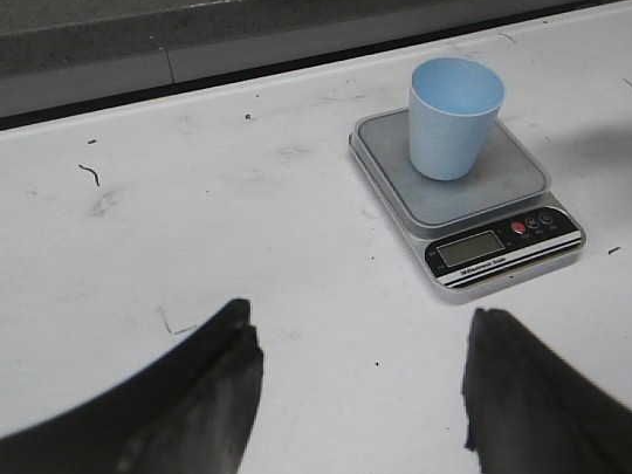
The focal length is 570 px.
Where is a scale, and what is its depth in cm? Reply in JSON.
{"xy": [468, 196], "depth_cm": 48.7}
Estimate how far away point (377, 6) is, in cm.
63.6
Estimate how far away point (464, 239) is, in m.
0.474
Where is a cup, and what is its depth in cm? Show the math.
Pixel: (453, 118)
Endpoints: (456, 57), (456, 178)
Apparent span = 178 - 57 = 121 px
Real span: about 9.9 cm
Distance from the camera = focal length * real span / apparent span = 570 * 9.9 / 121 = 46.6 cm
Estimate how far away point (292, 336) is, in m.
0.429
